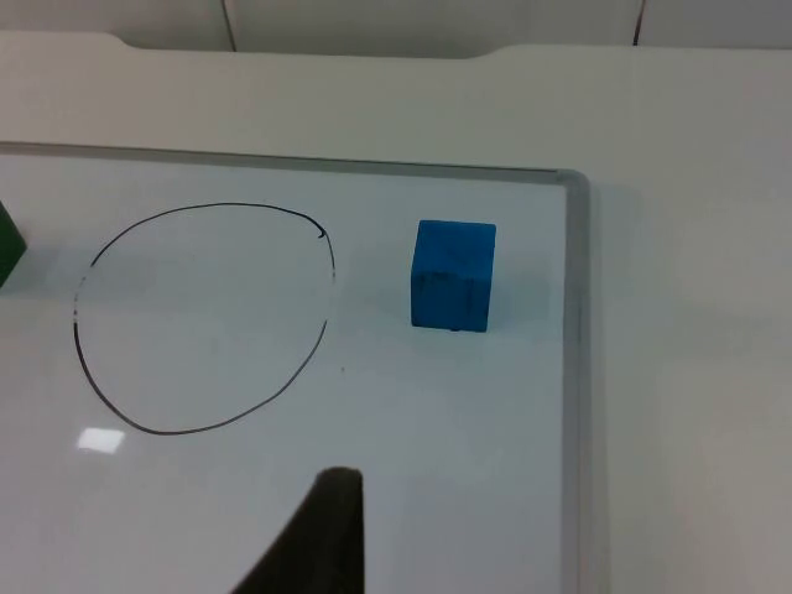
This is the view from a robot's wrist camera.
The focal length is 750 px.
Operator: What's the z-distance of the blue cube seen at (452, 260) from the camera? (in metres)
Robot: Approx. 0.450 metres
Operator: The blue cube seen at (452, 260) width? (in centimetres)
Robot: Approx. 4.7 centimetres
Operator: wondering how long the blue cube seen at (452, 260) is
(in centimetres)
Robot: Approx. 6.7 centimetres
